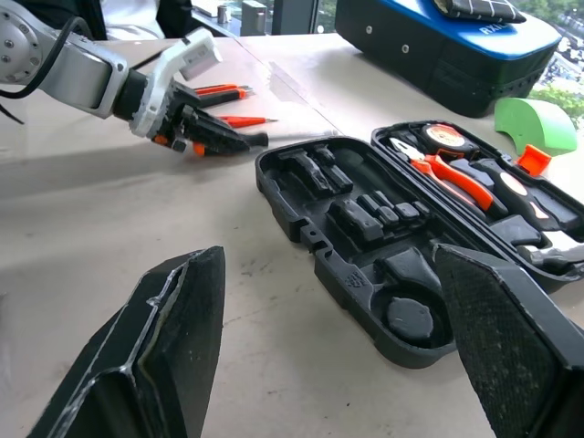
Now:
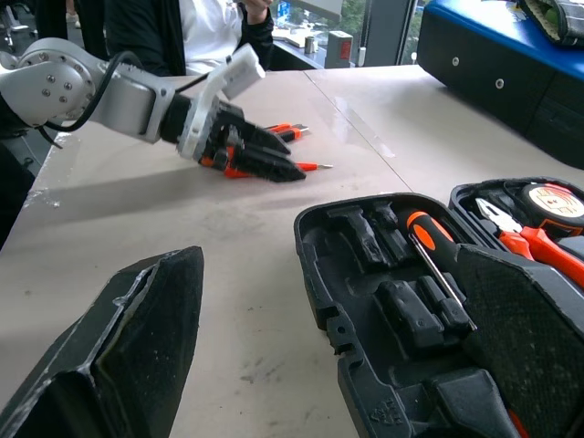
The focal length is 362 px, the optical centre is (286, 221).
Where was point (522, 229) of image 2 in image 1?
[425, 157]
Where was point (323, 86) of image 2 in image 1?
[255, 52]
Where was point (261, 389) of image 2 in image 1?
[257, 281]
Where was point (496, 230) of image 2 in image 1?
[408, 159]
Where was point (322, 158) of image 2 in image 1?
[267, 113]
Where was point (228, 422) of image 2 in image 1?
[238, 304]
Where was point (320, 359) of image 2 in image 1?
[297, 257]
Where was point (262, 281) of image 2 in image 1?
[239, 210]
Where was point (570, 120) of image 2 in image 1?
[456, 78]
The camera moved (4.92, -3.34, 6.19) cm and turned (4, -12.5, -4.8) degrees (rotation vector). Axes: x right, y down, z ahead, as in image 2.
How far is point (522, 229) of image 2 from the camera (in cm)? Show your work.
In image 1: (425, 157)
Lens distortion: small
Corrected for the turn = (425, 157) rotated by (-4, 12.5, 4.8) degrees = (528, 193)
Disparity in y = 193 − 229 = -36 px
Pixels from centre = 193 − 221 = -28 px
Depth = (focal length × move down − pixels from centre × move ahead) / disparity = (362 × (-3.34) − (-28) × 6.19) / (-36) = (-1209.08 − (-173.32)) / (-36) = -1035.76 / (-36) = 28.8 cm
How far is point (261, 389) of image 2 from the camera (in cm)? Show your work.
In image 1: (257, 281)
Lens distortion: small
Corrected for the turn = (257, 281) rotated by (-4, 12.5, 4.8) degrees = (330, 308)
Disparity in y = 308 − 389 = -81 px
Pixels from centre = 308 − 221 = 87 px
Depth = (focal length × move down − pixels from centre × move ahead) / disparity = (362 × (-3.34) − 87 × 6.19) / (-81) = (-1209.08 − 538.53) / (-81) = -1747.61 / (-81) = 21.6 cm
